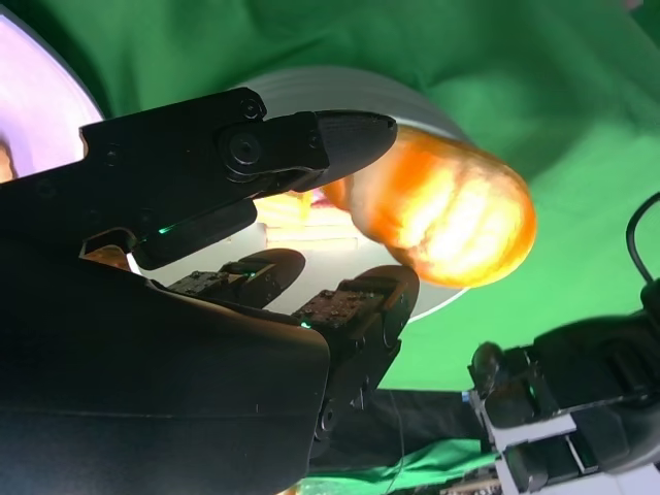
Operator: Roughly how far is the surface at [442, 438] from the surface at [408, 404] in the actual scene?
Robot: 12.3 centimeters
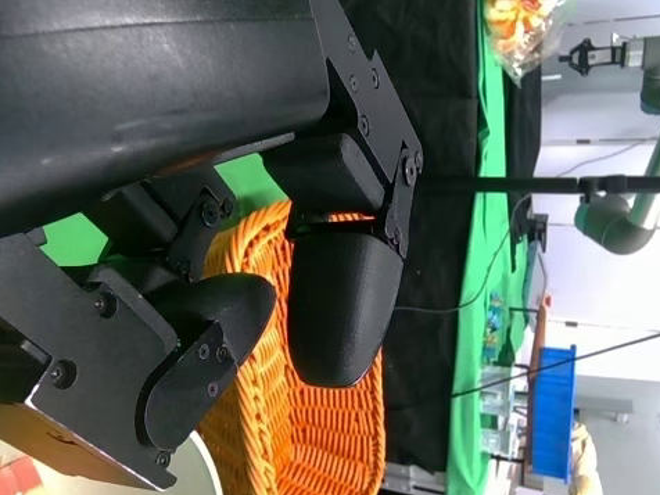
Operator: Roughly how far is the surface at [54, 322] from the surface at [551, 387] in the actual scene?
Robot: 113.0 centimeters
